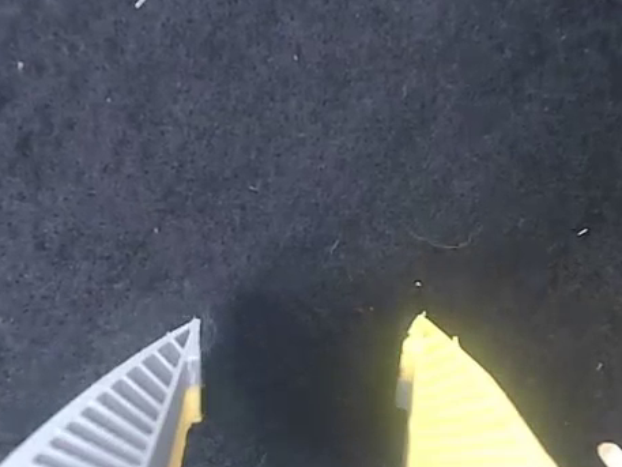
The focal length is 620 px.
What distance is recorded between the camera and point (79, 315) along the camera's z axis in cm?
12.9

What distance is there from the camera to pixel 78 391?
133 mm

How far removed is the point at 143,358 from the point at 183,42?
60mm

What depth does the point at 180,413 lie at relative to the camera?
103 millimetres

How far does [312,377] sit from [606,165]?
0.07 m

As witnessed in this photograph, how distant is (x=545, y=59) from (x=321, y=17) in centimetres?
4.4

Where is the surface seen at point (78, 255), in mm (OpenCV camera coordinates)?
(-48, 5, 126)

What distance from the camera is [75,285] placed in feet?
0.42

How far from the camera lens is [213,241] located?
0.418 feet

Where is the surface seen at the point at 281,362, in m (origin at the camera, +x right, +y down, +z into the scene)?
(-0.007, 0.028, 0.134)

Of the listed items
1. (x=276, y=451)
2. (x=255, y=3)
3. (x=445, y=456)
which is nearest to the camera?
(x=445, y=456)

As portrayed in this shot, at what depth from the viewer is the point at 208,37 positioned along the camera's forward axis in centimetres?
11.9

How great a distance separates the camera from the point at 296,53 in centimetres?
12.0

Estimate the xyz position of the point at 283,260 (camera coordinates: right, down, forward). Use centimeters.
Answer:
(-0.6, 0.6, 12.9)

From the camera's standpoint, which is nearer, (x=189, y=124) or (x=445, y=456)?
(x=445, y=456)

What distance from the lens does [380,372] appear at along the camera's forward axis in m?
0.14

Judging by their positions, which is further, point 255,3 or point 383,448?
point 383,448

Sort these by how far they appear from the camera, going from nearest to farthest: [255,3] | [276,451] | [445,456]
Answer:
[445,456], [255,3], [276,451]

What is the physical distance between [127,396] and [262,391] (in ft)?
0.14

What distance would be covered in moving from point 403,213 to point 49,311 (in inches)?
3.04

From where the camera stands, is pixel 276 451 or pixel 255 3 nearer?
pixel 255 3

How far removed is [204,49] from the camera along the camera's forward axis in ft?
0.39

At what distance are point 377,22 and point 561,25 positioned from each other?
0.04 metres
